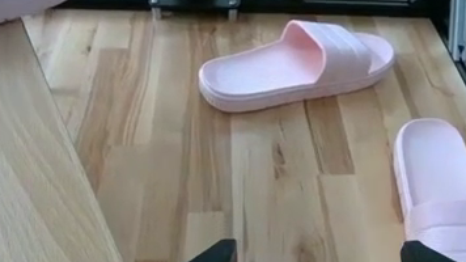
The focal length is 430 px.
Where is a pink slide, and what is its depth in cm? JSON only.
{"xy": [326, 60], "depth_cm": 48.6}
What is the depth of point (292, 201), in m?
0.433
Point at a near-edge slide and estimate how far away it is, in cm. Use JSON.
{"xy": [465, 224], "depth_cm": 36.6}
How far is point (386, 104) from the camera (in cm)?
53.6
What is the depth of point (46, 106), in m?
0.281
